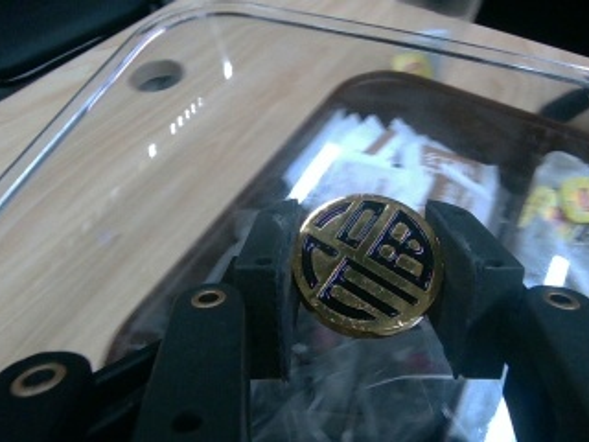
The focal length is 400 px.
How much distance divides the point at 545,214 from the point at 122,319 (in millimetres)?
246

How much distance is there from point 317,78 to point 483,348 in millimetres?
324

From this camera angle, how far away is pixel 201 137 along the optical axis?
0.319 m

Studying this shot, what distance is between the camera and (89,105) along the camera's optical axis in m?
0.348

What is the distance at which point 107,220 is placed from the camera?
0.902ft

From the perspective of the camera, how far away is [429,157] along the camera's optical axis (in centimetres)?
24.9

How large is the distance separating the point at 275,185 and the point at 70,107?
231mm

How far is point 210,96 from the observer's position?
349mm

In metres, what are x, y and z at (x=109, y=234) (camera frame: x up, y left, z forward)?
(-0.009, 0.119, 0.267)

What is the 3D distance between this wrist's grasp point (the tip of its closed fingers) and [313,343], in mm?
66

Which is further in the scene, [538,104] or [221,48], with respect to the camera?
[221,48]

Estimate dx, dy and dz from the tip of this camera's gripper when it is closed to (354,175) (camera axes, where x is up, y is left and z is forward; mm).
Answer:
(35, -18, 128)

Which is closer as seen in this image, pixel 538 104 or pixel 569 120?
pixel 569 120

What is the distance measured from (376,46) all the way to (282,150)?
0.228m

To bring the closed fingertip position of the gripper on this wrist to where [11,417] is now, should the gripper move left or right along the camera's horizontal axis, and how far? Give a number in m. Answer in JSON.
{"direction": "left", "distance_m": 0.054}

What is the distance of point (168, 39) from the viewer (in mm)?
405

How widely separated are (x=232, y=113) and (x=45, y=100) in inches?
6.42

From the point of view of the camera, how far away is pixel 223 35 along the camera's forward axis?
406 mm

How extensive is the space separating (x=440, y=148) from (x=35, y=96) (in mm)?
338

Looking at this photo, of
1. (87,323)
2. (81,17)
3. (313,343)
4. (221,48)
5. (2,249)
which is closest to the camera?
(313,343)

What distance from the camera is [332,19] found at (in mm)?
418

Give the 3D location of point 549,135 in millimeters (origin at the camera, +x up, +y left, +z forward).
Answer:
(51, -151, 225)

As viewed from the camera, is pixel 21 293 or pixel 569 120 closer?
pixel 21 293

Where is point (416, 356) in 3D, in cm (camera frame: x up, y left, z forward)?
(-5.4, -4.9, 15.6)

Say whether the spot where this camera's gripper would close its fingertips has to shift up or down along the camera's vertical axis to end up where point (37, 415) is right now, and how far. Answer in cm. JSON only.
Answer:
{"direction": "down", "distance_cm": 1.7}

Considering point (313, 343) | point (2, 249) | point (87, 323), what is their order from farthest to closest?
1. point (2, 249)
2. point (87, 323)
3. point (313, 343)

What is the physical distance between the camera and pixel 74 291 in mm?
244
